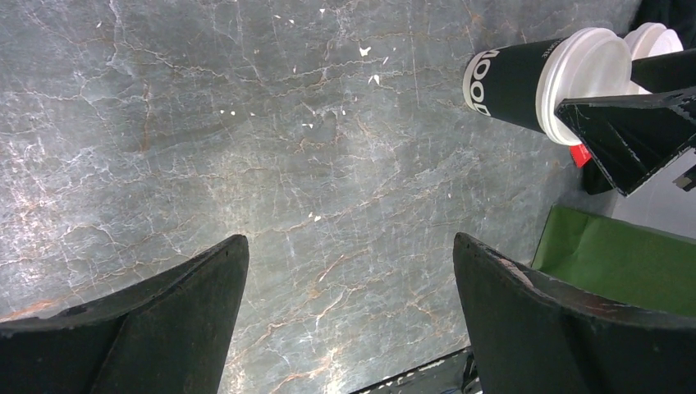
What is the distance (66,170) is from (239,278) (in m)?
0.148

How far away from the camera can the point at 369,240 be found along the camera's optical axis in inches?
13.61

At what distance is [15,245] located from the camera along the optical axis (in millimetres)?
201

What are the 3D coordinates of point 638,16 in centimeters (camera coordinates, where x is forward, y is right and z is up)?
(50.4, 40.9, 26.0)

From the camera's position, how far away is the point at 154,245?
241 mm

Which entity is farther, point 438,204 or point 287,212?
point 438,204

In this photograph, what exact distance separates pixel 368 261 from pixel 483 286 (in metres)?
0.242

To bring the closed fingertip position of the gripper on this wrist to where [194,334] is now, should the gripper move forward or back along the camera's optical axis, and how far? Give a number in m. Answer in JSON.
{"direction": "back", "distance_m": 0.052}

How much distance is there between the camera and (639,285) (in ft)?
1.414

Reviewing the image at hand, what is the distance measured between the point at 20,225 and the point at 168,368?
0.187 metres

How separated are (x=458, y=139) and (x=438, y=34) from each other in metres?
0.107

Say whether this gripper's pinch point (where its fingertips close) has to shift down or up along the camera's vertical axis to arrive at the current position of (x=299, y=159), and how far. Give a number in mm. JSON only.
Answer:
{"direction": "up", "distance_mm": 49}

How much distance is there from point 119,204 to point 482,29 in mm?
351

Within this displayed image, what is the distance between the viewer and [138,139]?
21.9 cm

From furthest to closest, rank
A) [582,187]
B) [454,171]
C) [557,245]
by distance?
1. [582,187]
2. [557,245]
3. [454,171]

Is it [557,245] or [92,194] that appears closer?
[92,194]

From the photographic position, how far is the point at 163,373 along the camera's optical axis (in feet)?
0.271

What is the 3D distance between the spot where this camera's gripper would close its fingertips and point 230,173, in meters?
0.142

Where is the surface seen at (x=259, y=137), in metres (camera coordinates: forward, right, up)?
(0.261, -0.069, 0.045)

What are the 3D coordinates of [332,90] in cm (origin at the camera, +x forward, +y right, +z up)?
(28.2, -1.7, 8.6)

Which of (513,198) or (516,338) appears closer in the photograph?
(516,338)

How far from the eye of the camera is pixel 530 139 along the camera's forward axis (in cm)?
44.8

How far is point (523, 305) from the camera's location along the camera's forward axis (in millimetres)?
88

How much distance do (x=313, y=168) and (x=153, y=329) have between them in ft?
0.722

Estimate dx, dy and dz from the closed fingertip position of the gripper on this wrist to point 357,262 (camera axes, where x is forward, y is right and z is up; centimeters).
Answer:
(19.6, 0.6, -4.3)

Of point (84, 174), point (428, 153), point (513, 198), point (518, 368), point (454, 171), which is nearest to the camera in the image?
point (518, 368)

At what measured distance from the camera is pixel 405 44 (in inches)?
12.10
